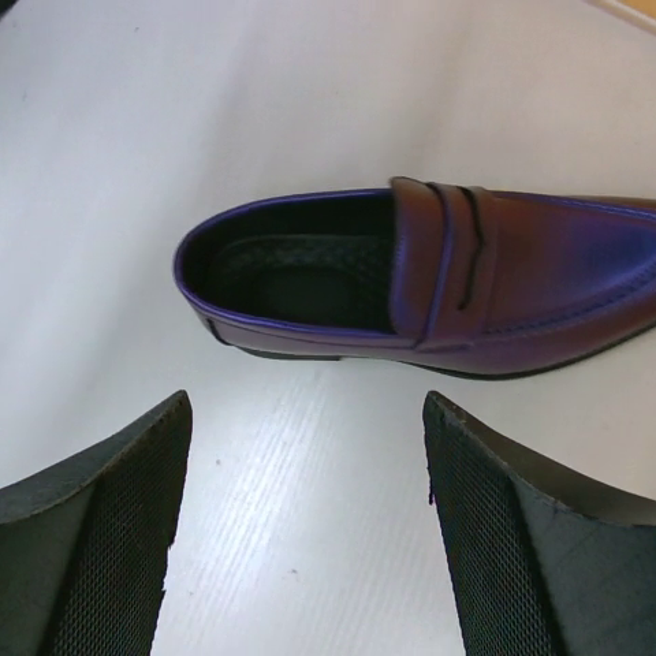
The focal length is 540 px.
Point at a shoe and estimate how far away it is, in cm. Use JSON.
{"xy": [461, 280], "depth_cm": 26.3}
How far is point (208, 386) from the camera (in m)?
0.364
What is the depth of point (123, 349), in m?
0.386
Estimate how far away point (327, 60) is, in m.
0.390
